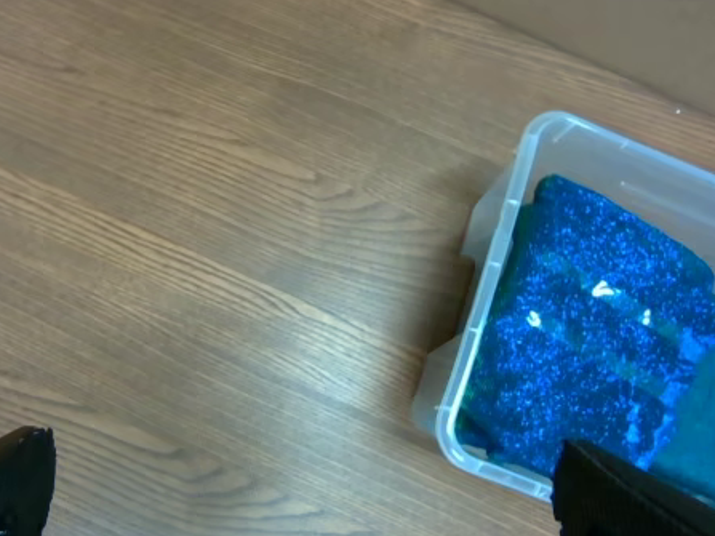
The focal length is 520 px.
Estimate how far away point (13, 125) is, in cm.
49.5
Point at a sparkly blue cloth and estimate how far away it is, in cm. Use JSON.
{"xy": [607, 324], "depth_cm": 37.0}
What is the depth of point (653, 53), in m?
0.53
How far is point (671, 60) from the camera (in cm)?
52.9
